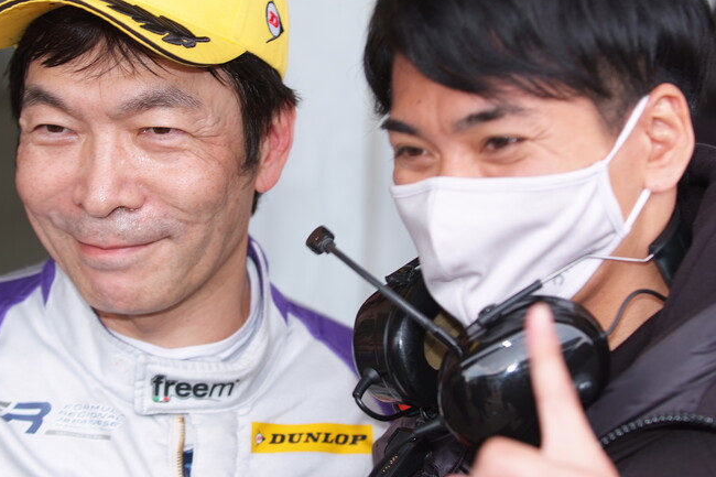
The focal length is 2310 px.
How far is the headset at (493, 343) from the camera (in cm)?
131.7
